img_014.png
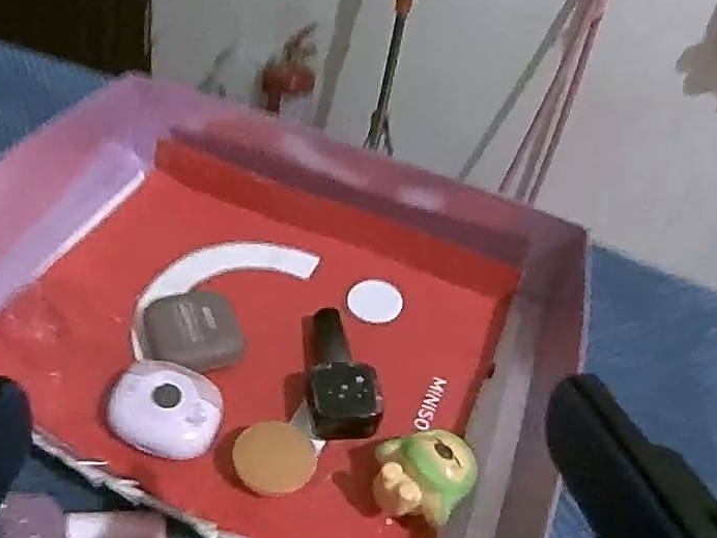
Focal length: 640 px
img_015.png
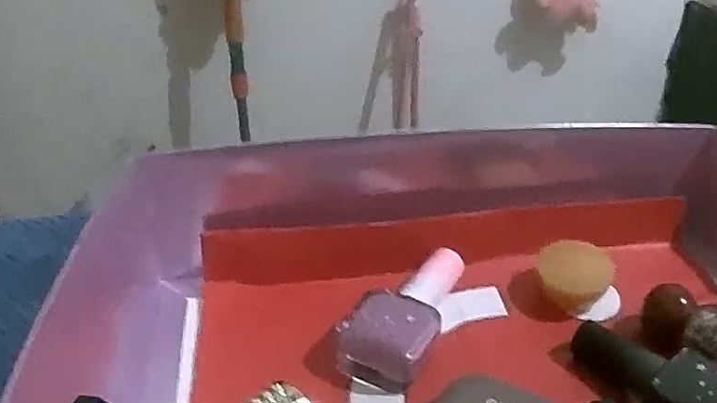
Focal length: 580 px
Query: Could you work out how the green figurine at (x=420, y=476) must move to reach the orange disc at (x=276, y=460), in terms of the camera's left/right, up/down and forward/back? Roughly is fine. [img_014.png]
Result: 6 centimeters left, 0 centimeters up and 2 centimeters forward
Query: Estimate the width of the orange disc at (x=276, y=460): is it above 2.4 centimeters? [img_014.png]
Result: yes
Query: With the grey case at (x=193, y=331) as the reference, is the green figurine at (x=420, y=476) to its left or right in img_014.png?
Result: right
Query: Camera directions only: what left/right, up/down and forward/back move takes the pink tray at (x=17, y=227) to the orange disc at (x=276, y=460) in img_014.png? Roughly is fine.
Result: 16 centimeters right, 10 centimeters down and 9 centimeters back
